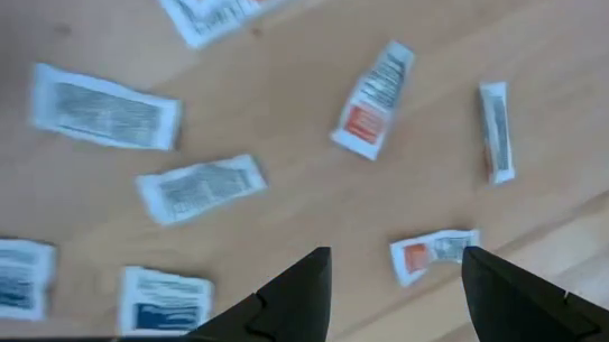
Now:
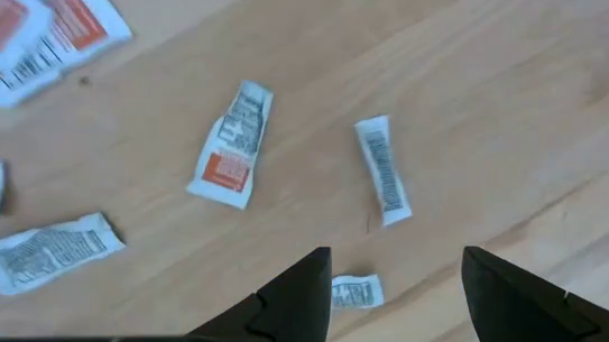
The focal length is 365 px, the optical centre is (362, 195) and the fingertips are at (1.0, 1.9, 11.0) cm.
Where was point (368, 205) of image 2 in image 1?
[478, 164]
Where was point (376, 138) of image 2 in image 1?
[497, 102]
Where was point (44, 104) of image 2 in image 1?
[222, 50]
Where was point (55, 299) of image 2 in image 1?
[202, 231]
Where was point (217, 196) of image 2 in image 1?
[352, 146]
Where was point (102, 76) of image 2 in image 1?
[272, 28]
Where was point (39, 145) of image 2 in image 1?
[212, 87]
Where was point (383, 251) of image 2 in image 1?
[485, 208]
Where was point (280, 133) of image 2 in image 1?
[415, 92]
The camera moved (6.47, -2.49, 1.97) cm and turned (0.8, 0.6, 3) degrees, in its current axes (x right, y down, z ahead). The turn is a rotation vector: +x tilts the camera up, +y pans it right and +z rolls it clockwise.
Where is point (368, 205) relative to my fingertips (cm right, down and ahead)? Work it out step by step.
In image 1: (478, 164)
Lens distortion: small
With the camera's turn undone = (478, 164) rotated by (-0.8, -0.6, -3) degrees = (472, 163)
Disparity in x = 472 - 368 = 104 px
Pixels from centre = 472 - 362 = 110 px
Depth = (focal length * move right - pixels from centre * move ahead) / disparity = (365 * 6.47 - 110 * 1.97) / 104 = (2361.55 - 216.7) / 104 = 2144.85 / 104 = 20.6 cm
Right of the camera = (x - centre x) * depth / focal length = (368 - 362) * 20.6 / 365 = 0.3 cm
Down from the camera = (y - centre y) * depth / focal length = (205 - 195) * 20.6 / 365 = 0.6 cm
Offset = (right, down, depth) - fingertips = (0.3, 0.6, 20.6) - (1.0, 1.9, 11.0) = (-0.7, -1.3, 9.6) cm
Between the fingers? no
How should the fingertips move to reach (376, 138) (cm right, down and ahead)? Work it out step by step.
In image 1: (497, 102)
Lens distortion: small
With the camera's turn undone = (497, 102) rotated by (-0.8, -0.6, -3) degrees = (487, 101)
Disparity in x = 487 - 376 = 111 px
Pixels from centre = 487 - 362 = 125 px
Depth = (focal length * move right - pixels from centre * move ahead) / disparity = (365 * 6.47 - 125 * 1.97) / 111 = (2361.55 - 246.25) / 111 = 2115.3 / 111 = 19.1 cm
Right of the camera = (x - centre x) * depth / focal length = (376 - 362) * 19.1 / 365 = 0.7 cm
Down from the camera = (y - centre y) * depth / focal length = (138 - 195) * 19.1 / 365 = -3.0 cm
Offset = (right, down, depth) - fingertips = (0.7, -3.0, 19.1) - (1.0, 1.9, 11.0) = (-0.3, -4.9, 8.1) cm
Between the fingers? no
